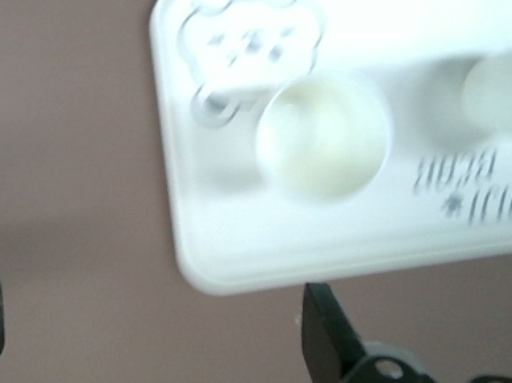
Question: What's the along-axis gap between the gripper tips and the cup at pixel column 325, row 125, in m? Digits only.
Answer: 0.210

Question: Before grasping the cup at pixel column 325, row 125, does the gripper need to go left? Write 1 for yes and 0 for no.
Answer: 0

